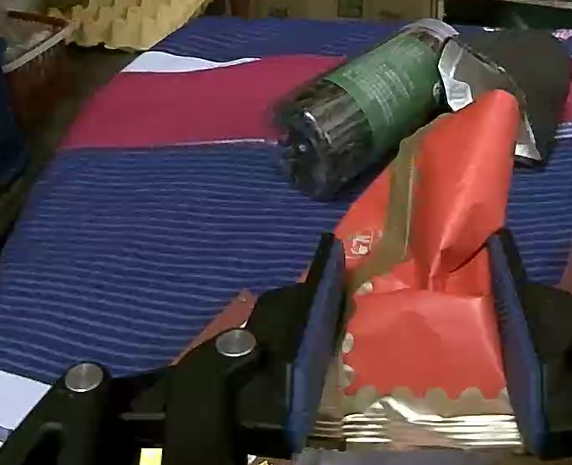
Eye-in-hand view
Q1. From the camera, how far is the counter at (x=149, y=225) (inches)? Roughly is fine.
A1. 11 inches

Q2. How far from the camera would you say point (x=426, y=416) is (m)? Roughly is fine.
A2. 0.09 meters

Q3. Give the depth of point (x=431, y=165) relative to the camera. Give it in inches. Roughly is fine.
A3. 5 inches

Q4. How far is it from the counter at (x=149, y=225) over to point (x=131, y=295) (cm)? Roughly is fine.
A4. 5 centimeters

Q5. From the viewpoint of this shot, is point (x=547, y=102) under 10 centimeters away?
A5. no

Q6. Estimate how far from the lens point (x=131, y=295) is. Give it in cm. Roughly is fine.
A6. 24 centimeters

